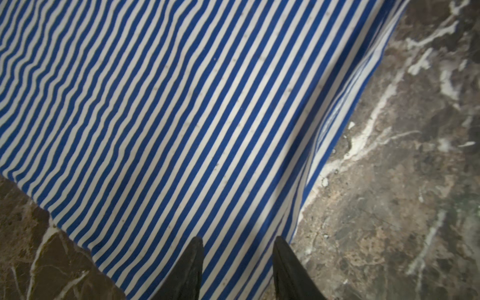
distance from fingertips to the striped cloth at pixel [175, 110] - 10.0 centimetres
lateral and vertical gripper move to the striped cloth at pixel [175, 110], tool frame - left 4.9 centimetres, then up 5.4 centimetres
